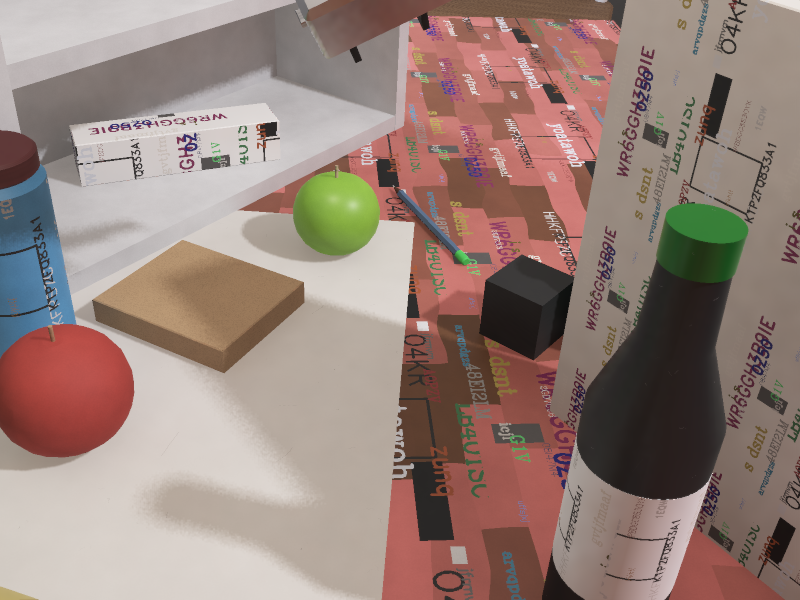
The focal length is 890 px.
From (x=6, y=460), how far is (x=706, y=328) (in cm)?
40.8

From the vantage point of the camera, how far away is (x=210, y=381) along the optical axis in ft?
1.961

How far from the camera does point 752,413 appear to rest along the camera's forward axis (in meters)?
0.452

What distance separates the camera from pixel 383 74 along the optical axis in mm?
925

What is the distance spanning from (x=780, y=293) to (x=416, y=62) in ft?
2.568

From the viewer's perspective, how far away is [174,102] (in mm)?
909

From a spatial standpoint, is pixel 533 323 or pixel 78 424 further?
pixel 533 323

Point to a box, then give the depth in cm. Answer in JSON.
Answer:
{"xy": [174, 143], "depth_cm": 79.1}

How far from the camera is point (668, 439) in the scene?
1.173 feet

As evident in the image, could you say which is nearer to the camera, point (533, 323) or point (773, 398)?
point (773, 398)

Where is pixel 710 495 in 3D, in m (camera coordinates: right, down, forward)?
(0.172, 0.108, 0.493)

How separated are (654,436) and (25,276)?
15.67 inches

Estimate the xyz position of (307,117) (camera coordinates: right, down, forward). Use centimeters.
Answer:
(-9.6, -19.0, 92.6)

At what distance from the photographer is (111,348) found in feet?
1.717

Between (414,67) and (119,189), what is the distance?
18.27 inches

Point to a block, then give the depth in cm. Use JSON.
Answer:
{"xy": [526, 306], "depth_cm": 61.6}

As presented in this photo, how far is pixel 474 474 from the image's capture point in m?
0.539

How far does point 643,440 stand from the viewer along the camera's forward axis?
1.181 ft

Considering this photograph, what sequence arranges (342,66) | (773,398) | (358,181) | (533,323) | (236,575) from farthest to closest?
(342,66), (358,181), (533,323), (236,575), (773,398)
